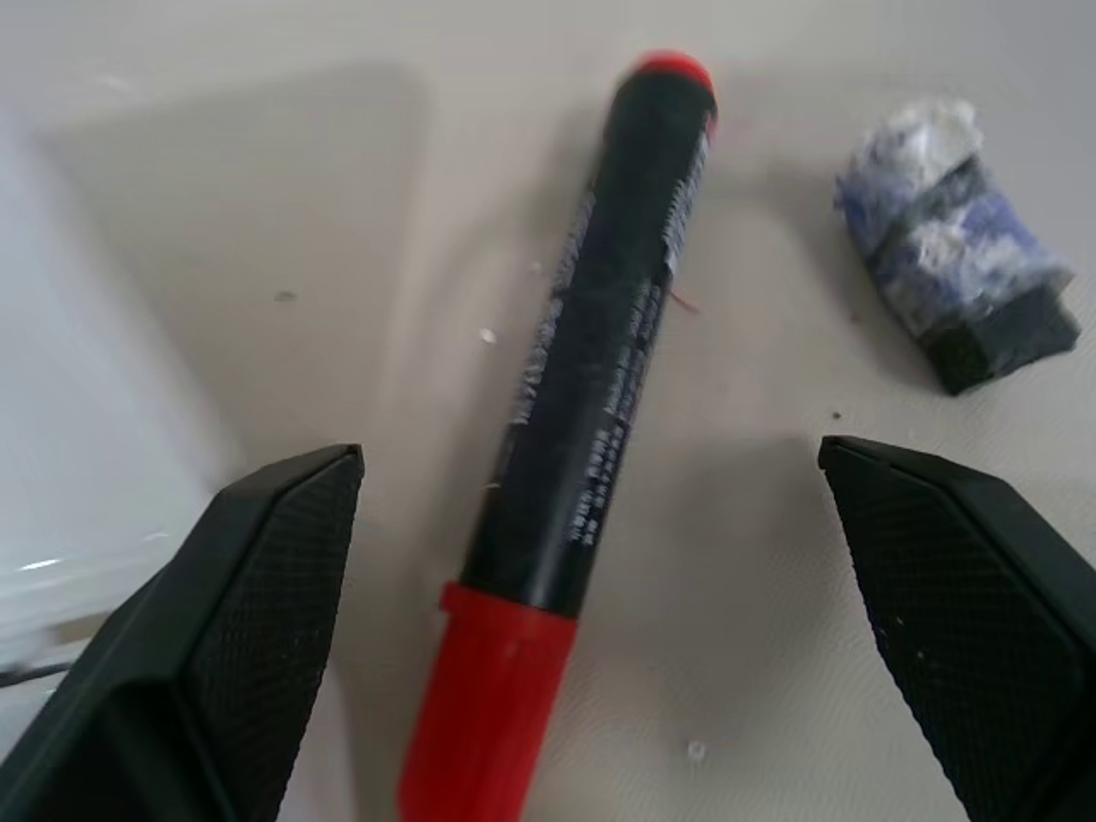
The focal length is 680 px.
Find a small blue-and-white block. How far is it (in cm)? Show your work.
Position in the image: (951, 256)
Endpoints: (879, 124), (1025, 366)
Apparent span = √((1025 − 879)² + (366 − 124)²) = 283 px
Real span ≈ 4.2 cm
Distance = focal length × real span / apparent span = 680 × 4.2 / 283 = 10.1 cm
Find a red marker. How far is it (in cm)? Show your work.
Position in the image: (593, 377)
Endpoints: (507, 428), (621, 459)
Apparent span = √((621 − 507)² + (459 − 428)²) = 118 px
Real span ≈ 1.7 cm
Distance = focal length × real span / apparent span = 680 × 1.7 / 118 = 9.8 cm
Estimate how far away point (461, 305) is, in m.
0.115
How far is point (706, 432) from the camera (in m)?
0.107
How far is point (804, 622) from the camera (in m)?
0.096
